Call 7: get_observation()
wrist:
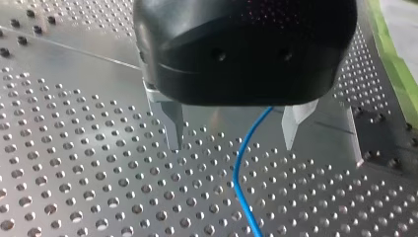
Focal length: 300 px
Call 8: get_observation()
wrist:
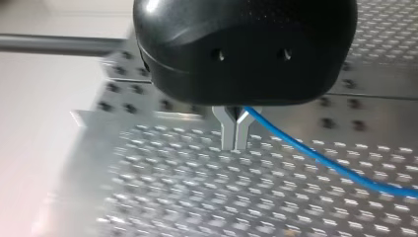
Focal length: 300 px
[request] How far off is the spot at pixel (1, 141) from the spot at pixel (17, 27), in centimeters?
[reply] Roughly 88.4 cm in a straight line.
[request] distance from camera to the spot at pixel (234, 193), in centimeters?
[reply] Roughly 26.5 cm from the viewpoint.
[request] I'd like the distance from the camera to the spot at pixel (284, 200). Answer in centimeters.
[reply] The spot at pixel (284, 200) sits about 25.8 cm away.
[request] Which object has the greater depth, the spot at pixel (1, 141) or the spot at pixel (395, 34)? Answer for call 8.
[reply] Looks like the spot at pixel (1, 141).
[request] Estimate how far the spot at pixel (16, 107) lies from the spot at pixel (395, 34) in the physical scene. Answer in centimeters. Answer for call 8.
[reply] I'd say 135.5 cm.
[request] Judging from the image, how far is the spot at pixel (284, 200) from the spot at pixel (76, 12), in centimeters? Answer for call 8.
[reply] Best guess: 181.3 cm.
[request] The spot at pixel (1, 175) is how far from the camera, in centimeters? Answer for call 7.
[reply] The depth is 23.7 cm.
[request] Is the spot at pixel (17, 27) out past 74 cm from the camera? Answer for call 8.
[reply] Yes.
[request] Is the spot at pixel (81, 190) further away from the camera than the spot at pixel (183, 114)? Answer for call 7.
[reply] No.
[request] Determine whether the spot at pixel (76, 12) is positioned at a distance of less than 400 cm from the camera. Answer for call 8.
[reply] Yes.
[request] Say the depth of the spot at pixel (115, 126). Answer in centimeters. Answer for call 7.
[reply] Close to 29.7 cm.
